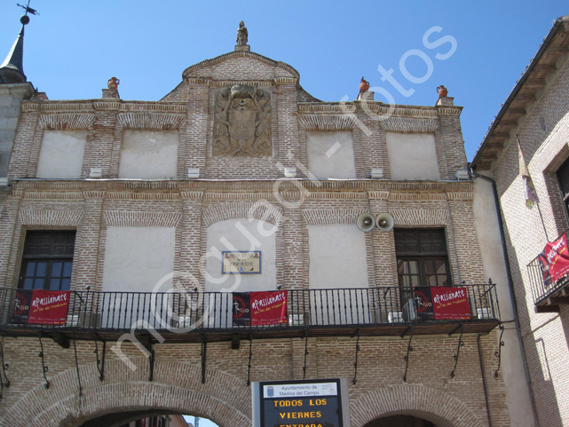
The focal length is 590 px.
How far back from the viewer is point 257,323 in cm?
1256

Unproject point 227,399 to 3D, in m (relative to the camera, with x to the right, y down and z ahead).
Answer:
(-1.22, 3.99, 12.72)

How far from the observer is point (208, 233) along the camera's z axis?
14376 mm

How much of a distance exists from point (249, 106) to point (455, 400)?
8.82 metres

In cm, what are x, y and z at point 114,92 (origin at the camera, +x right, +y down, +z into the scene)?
(-460, -326, 1598)

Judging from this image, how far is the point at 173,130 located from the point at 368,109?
5260 millimetres

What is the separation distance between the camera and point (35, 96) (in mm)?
16005

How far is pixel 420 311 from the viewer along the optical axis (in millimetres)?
12693

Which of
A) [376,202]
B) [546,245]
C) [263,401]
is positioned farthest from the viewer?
[376,202]

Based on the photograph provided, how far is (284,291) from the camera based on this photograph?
12805 millimetres

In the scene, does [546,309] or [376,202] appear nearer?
[546,309]

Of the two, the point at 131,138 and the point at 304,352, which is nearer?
the point at 304,352

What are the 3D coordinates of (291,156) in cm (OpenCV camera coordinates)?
(18, -147, 1534)

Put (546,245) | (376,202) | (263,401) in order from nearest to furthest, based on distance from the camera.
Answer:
1. (263,401)
2. (546,245)
3. (376,202)

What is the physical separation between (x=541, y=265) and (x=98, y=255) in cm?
988

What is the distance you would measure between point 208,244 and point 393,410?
18.6 feet

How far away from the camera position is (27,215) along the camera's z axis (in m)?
14.5

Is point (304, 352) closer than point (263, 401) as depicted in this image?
No

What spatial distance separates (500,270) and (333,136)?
5.43m

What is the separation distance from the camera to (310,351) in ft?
42.8

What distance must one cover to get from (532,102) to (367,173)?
4195 millimetres

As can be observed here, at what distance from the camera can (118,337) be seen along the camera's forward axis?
12.8 meters

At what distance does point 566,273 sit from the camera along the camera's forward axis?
10910mm
